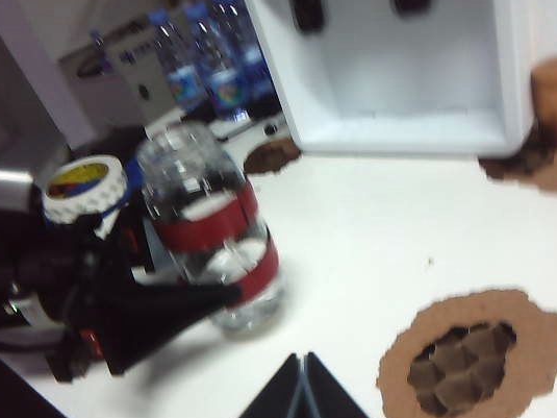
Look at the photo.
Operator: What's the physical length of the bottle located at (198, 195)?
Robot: It comes to about 0.135 meters.
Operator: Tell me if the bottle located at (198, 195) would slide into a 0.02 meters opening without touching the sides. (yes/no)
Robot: no
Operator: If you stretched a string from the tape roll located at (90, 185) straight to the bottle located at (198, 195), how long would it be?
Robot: About 0.397 meters apart.
